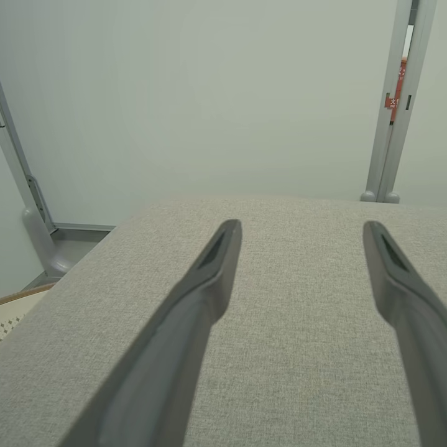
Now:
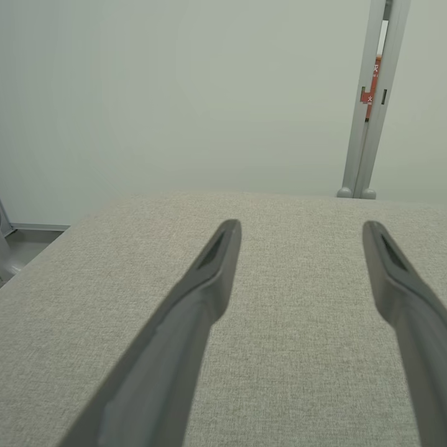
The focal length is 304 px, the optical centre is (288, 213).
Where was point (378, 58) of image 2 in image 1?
[404, 61]
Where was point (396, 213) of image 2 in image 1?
[420, 217]
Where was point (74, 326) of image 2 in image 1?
[130, 315]
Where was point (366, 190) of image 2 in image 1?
[390, 194]
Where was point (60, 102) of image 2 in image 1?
[101, 111]
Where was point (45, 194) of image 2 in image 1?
[85, 196]
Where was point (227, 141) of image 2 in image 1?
[255, 146]
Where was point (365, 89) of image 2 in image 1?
[389, 95]
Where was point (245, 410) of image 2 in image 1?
[283, 392]
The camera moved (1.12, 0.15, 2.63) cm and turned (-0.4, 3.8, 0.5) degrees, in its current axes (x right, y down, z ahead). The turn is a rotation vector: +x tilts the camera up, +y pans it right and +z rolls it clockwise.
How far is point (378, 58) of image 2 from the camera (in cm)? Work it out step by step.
Same point in image 1: (404, 61)
Lens distortion: small
Corrected for the turn = (404, 61) rotated by (0.4, -3.8, -0.5) degrees = (380, 61)
Parallax in y = 61 - 58 = 3 px, too small to triangulate
Depth: about 69.2 cm
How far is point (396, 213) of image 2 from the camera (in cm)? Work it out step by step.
Same point in image 1: (420, 217)
Lens distortion: small
Corrected for the turn = (420, 217) rotated by (0.4, -3.8, -0.5) degrees = (397, 214)
Parallax in x = 397 - 396 = 1 px, too small to triangulate
Depth: about 44.5 cm
